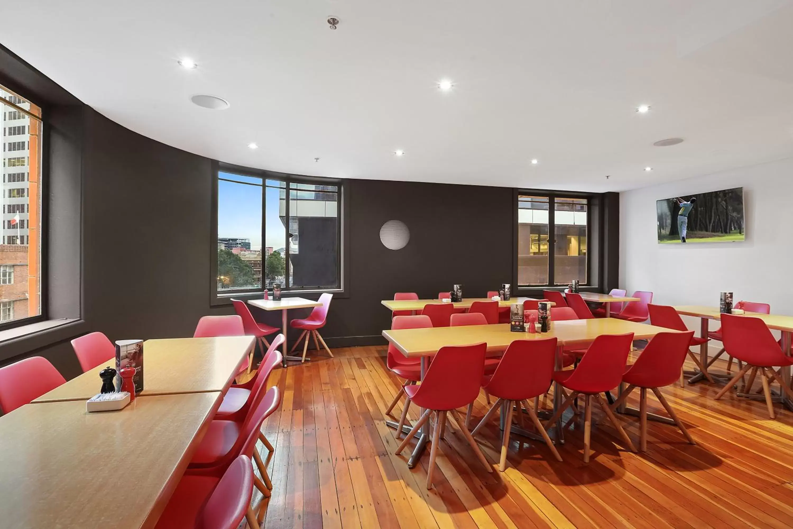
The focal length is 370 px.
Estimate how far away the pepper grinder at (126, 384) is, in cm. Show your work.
Endpoints: (131, 366), (131, 402)
Actual size ≈ 16.9 cm
Size in the image = 402 - 366 = 36 px
Distance = focal length · actual size / size in the image = 370 · 16.9 / 36 = 173.7 cm
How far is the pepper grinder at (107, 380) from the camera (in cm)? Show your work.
Endpoints: (107, 367), (108, 393)
Actual size ≈ 12.4 cm
Size in the image = √((108 - 107)² + (393 - 367)²) = 26 px
Distance = focal length · actual size / size in the image = 370 · 12.4 / 26 = 176.5 cm
